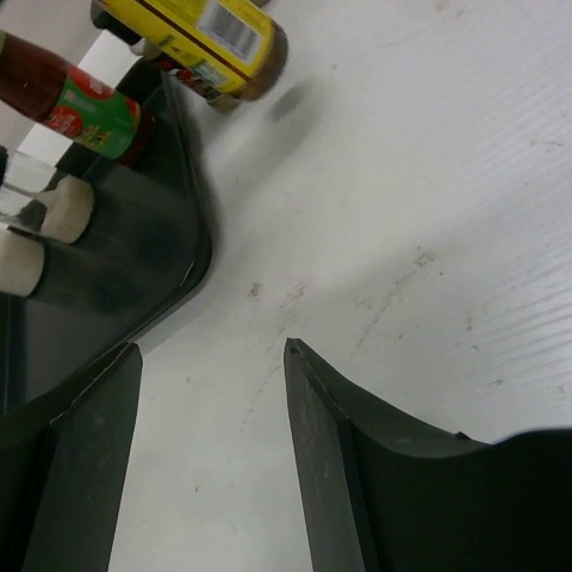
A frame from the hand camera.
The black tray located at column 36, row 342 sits 36.3 centimeters from the gripper's fingertips.
